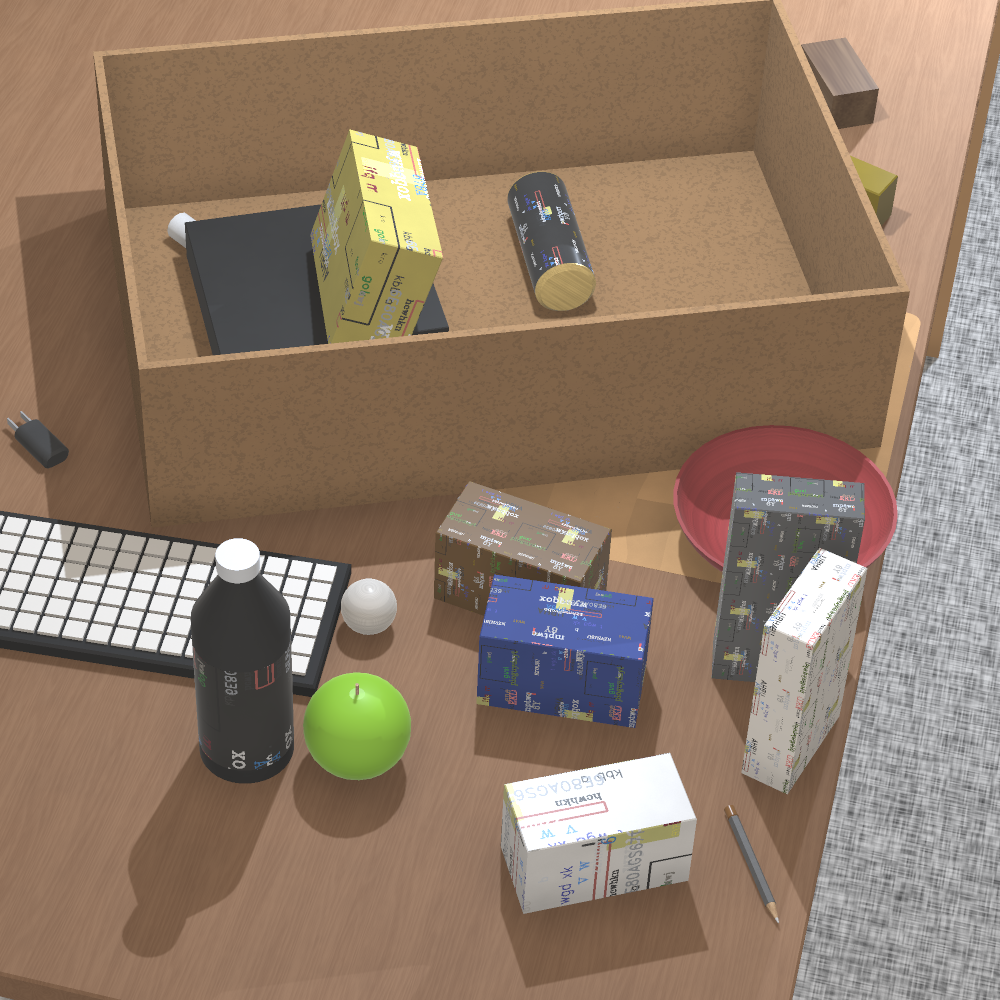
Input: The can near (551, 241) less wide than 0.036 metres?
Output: No.
